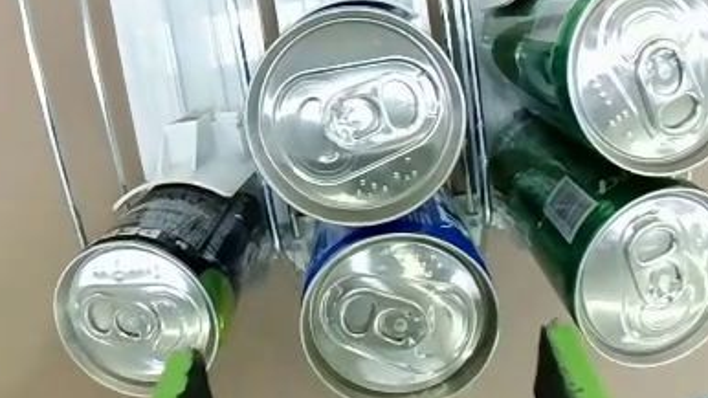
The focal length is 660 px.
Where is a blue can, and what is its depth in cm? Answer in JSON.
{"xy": [398, 325], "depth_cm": 16.4}
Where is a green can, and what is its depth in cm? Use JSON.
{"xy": [630, 59], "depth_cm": 14.2}
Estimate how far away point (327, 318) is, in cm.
16.5
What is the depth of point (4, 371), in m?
0.344
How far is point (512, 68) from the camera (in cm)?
22.3
